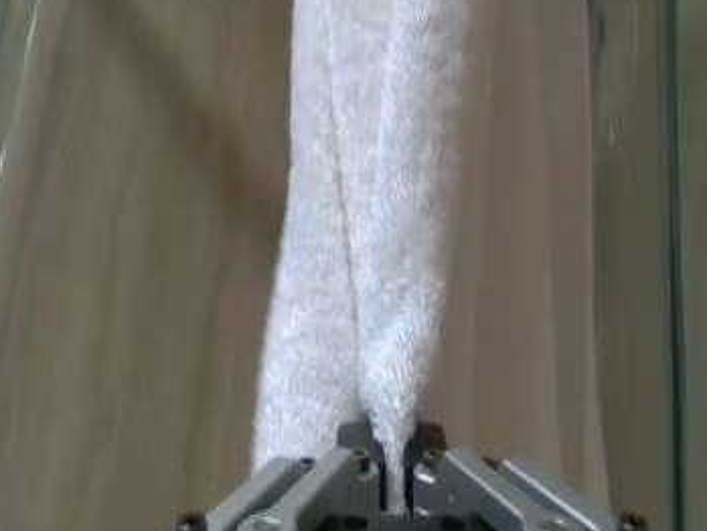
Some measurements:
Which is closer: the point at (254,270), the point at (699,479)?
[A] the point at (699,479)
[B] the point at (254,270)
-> [A]
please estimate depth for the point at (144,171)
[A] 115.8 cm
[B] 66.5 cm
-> [A]
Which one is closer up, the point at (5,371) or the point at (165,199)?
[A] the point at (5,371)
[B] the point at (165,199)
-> [A]
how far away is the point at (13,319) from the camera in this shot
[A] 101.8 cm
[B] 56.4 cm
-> [A]
